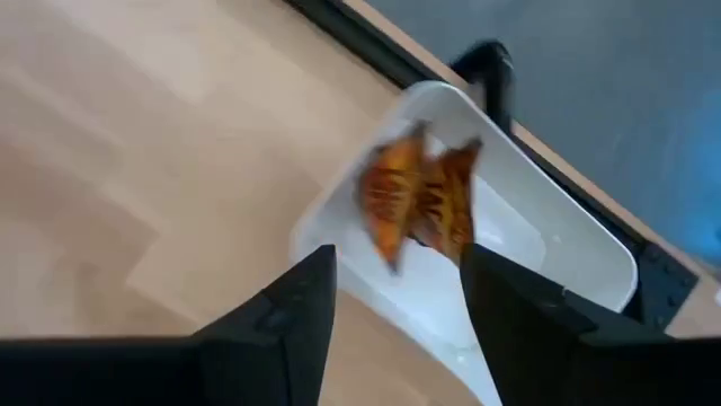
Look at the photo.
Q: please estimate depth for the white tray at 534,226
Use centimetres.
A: approx. 30.7 centimeters
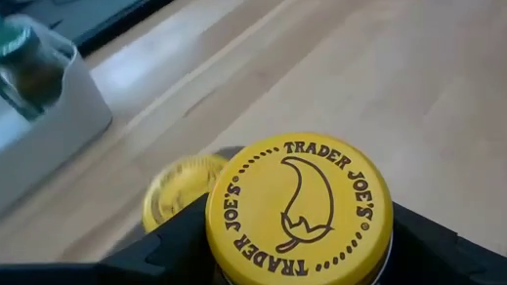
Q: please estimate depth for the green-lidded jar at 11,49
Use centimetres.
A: approx. 24.6 centimeters
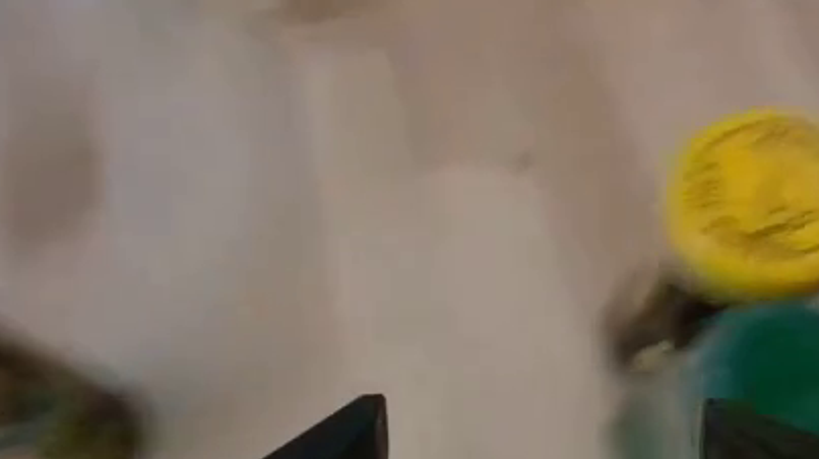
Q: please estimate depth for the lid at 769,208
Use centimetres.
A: approx. 14.8 centimeters
